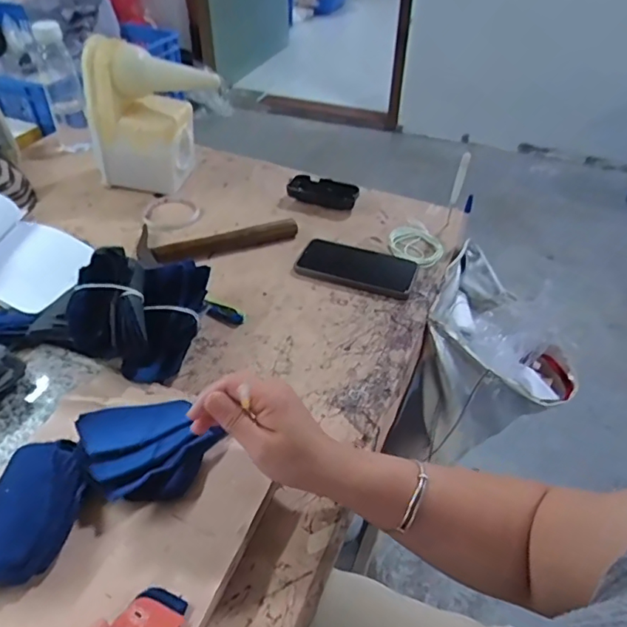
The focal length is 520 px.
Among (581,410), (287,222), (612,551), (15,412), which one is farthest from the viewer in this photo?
(581,410)

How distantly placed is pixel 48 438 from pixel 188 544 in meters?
0.16

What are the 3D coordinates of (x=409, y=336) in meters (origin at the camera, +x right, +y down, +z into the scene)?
(0.113, 0.027, 0.609)

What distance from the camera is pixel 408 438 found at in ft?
2.45

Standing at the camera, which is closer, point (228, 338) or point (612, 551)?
point (612, 551)

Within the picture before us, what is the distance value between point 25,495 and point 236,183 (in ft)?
1.95

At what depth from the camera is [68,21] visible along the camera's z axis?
1204 mm

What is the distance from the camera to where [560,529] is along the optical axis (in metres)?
0.37

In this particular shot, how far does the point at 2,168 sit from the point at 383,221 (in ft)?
1.93

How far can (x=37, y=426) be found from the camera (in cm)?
48.1

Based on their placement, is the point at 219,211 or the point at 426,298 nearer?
the point at 426,298

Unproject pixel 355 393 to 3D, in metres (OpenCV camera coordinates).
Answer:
(0.044, 0.084, 0.543)

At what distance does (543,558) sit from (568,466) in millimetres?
1121

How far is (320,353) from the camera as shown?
1.921ft

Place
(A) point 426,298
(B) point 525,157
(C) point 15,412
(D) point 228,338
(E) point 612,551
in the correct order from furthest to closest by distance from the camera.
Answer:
(B) point 525,157 > (A) point 426,298 > (D) point 228,338 > (C) point 15,412 > (E) point 612,551

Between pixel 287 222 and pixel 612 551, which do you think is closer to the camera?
pixel 612 551

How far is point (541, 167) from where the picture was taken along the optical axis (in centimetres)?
255.3

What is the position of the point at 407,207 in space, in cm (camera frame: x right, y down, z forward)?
(14.6, -16.4, 80.4)

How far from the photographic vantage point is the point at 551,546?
37.4cm

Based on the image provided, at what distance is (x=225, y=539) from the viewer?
40.7 cm

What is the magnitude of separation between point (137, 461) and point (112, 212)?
1.548 ft

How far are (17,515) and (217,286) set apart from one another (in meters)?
0.34

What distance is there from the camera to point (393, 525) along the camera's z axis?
0.41m
